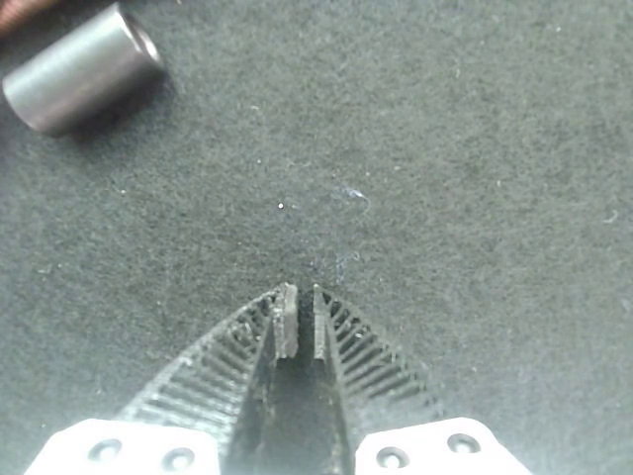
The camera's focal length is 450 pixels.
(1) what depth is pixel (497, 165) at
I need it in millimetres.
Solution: 128 millimetres.
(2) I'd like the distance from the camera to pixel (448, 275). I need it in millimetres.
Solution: 131 millimetres.
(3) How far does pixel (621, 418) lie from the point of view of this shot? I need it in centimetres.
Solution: 13.0 centimetres.
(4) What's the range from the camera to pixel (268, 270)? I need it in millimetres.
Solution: 135 millimetres.
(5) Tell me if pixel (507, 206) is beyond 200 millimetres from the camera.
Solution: No.
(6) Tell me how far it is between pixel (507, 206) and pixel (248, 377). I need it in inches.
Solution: 3.3 inches.
